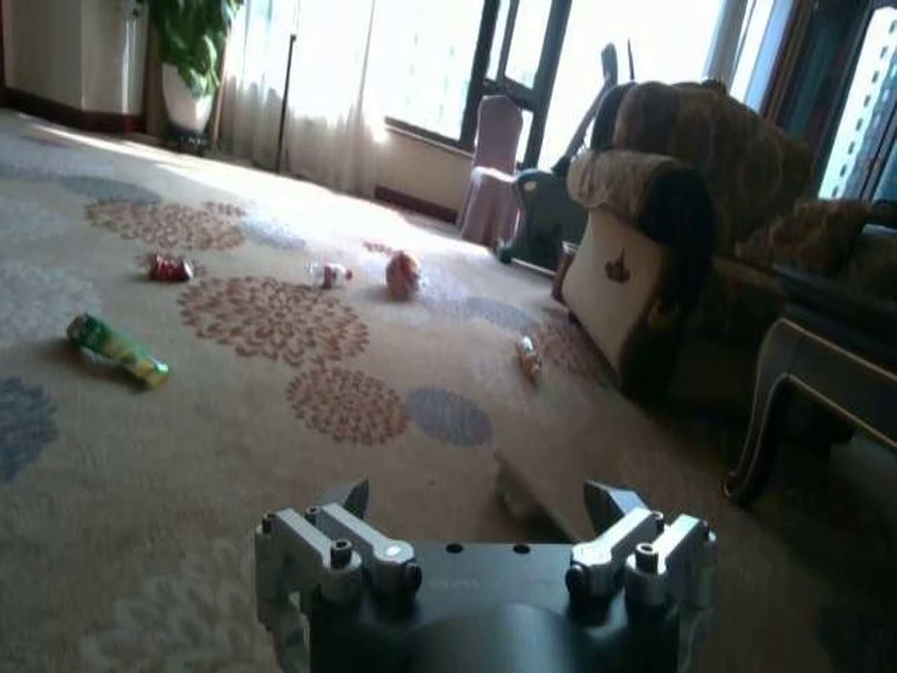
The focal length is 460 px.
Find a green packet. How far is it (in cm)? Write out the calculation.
Pixel: (88, 332)
Edges: (71, 322), (167, 377)
Apparent span = √((167 - 71)² + (377 - 322)²) = 111 px
Real span ≈ 24.6 cm
Depth = focal length × real span / apparent span = 460 × 24.6 / 111 = 101.9 cm
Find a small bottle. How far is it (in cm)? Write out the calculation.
Pixel: (325, 274)
Edges: (309, 275), (352, 275)
Apparent span = 352 - 309 = 43 px
Real span ≈ 17.8 cm
Depth = focal length × real span / apparent span = 460 × 17.8 / 43 = 190.4 cm
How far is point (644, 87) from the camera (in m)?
2.05
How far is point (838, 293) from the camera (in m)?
1.03
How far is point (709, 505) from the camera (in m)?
1.23
